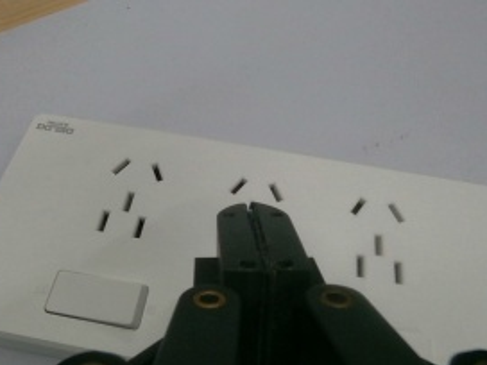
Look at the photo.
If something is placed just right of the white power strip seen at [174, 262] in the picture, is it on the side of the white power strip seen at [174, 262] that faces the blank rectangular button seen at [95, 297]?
no

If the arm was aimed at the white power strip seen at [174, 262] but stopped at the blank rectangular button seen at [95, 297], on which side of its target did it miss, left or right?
left

